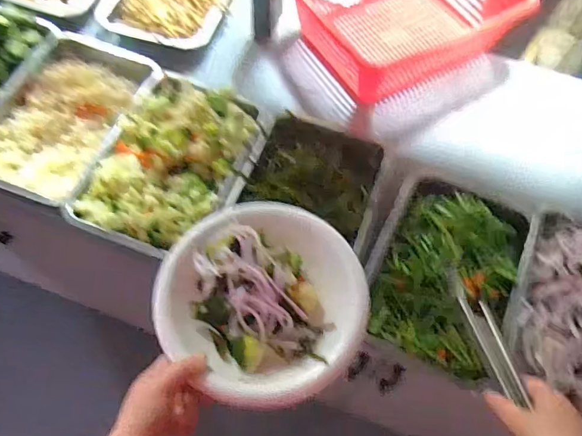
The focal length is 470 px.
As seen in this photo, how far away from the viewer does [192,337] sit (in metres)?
0.47

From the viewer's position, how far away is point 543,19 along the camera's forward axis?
1356 mm

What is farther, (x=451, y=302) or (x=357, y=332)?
(x=451, y=302)

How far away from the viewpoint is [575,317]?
0.59 meters

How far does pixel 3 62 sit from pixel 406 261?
0.71 m

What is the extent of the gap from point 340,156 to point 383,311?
0.25 m

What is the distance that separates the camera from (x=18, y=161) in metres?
0.70

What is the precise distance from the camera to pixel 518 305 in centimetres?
60.9

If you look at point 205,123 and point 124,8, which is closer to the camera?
point 205,123

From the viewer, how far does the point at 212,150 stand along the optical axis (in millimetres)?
705

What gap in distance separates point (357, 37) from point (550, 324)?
1.855 feet

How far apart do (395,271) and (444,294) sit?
7.0 cm

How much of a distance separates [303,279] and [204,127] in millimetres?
321

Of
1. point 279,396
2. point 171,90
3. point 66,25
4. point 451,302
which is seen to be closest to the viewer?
point 279,396

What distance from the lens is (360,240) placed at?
64.5cm

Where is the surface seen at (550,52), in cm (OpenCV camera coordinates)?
(87.3, -54.9, 162.6)

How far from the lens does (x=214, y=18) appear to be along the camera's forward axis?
84.7cm

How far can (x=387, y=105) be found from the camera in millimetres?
816

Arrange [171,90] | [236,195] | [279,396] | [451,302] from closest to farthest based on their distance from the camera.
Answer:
1. [279,396]
2. [451,302]
3. [236,195]
4. [171,90]

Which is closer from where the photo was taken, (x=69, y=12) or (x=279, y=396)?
(x=279, y=396)

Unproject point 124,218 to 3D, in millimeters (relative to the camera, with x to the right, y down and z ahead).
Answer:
(-224, 3, 628)

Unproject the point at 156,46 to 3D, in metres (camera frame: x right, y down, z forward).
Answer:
(-0.226, -0.286, 0.811)

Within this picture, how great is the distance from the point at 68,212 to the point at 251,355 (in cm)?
35.7
